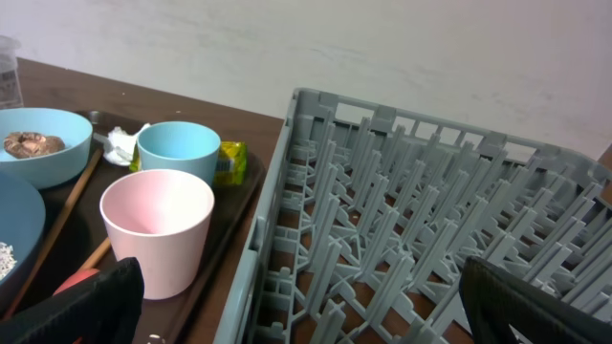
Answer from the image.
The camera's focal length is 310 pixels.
Are both of these false from the camera's view: 'the wooden chopstick seen at 77,190 is left of the gripper' and 'the gripper is right of the wooden chopstick seen at 77,190'? Answer in JSON.
Answer: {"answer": "no"}
A puck slides from the small light-blue bowl seen at 48,170 horizontally toward the left border of the image. Will it go over the image's central vertical line? Answer in JSON.
Answer: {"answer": "no"}
